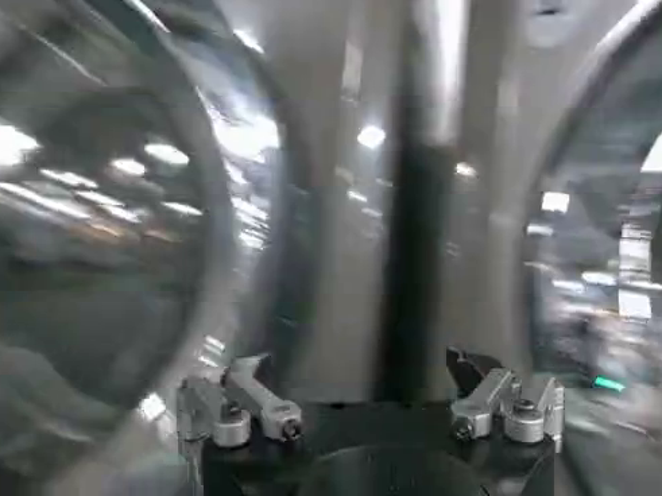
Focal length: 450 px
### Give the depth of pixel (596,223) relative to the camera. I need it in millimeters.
Close to 363 millimeters.

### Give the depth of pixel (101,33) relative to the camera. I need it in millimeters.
Close to 506 millimeters.

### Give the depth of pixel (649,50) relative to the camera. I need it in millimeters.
Close to 340 millimeters.

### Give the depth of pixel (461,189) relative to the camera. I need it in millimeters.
Close to 384 millimeters.

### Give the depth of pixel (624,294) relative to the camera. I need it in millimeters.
Close to 352 millimeters.

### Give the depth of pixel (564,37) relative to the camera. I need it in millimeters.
Close to 365 millimeters.

